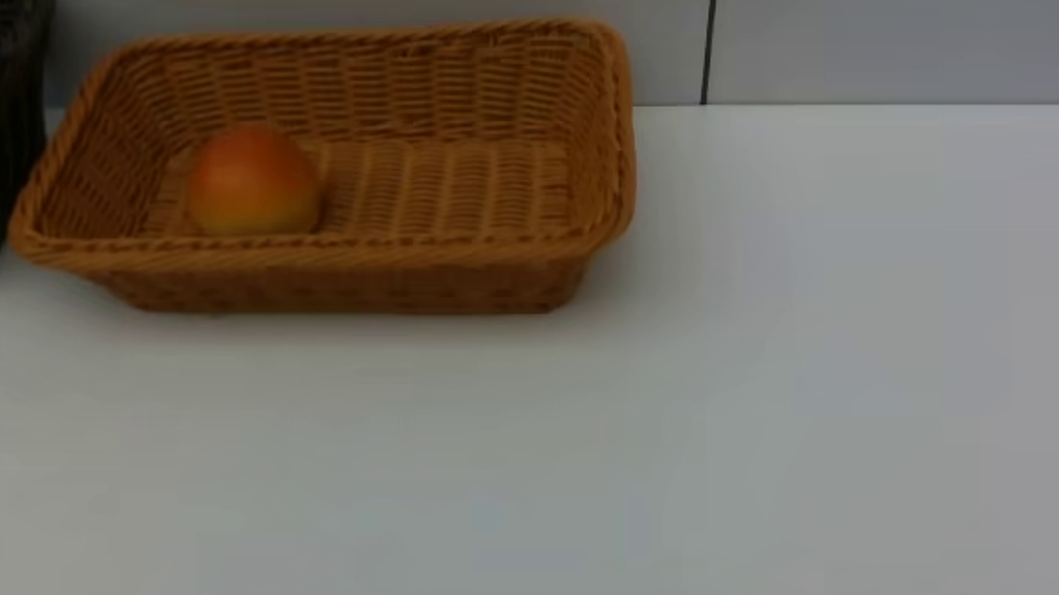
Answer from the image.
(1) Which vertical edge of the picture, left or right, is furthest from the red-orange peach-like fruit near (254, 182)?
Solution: right
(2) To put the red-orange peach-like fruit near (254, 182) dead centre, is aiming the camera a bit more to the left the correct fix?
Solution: yes
